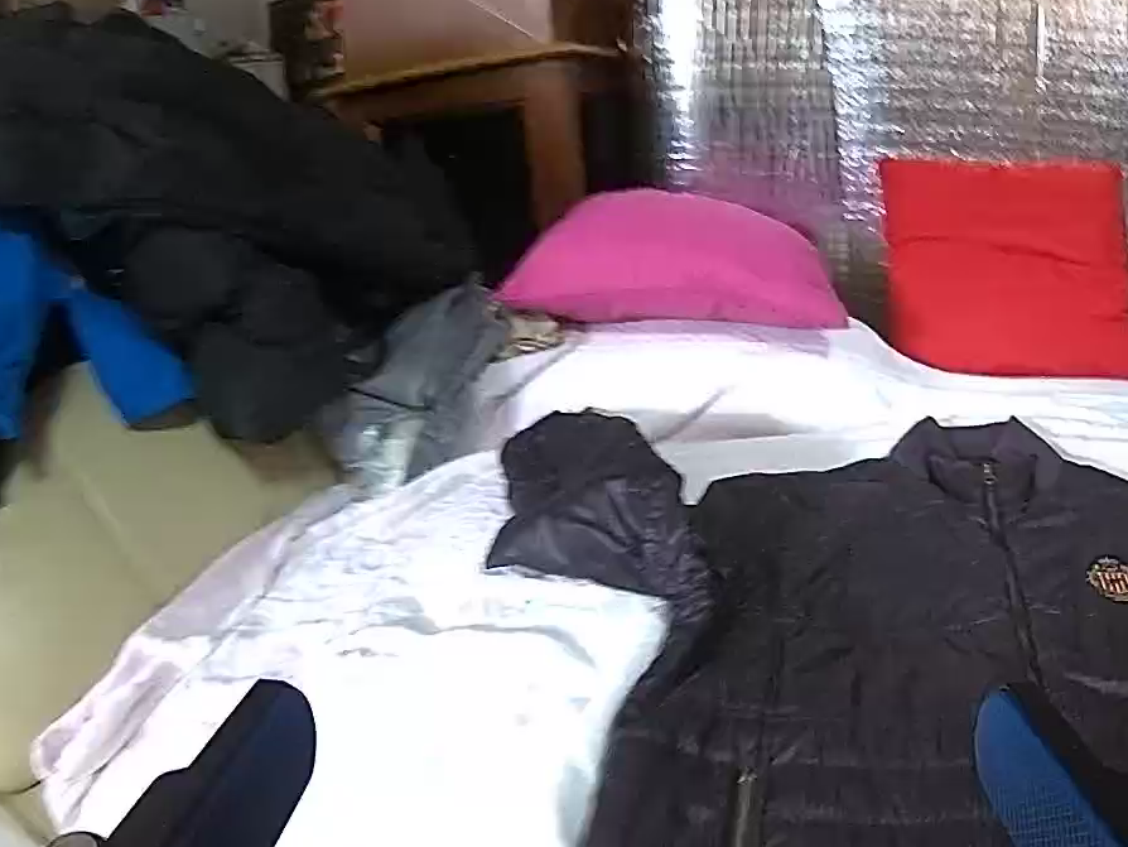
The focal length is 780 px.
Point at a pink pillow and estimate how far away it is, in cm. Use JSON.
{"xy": [673, 263], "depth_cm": 86.4}
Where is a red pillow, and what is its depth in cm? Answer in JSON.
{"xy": [1011, 269], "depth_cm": 102.1}
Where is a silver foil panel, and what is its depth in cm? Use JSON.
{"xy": [936, 88], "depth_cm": 107.5}
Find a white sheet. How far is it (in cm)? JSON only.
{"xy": [420, 679], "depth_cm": 50.8}
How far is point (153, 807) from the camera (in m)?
0.072
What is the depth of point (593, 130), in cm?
113.8
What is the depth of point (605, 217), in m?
0.926
